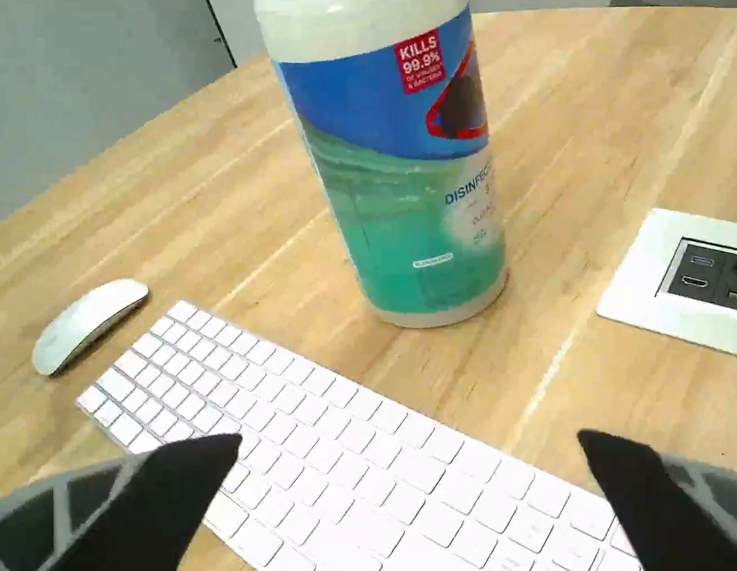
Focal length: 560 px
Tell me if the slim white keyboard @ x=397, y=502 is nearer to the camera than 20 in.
Yes.

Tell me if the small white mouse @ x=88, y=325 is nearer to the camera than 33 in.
Yes.

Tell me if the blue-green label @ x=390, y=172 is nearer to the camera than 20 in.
Yes.

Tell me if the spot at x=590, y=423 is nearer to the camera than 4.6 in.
No.

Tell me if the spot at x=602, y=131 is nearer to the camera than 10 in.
No.

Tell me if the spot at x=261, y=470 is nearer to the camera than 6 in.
No.

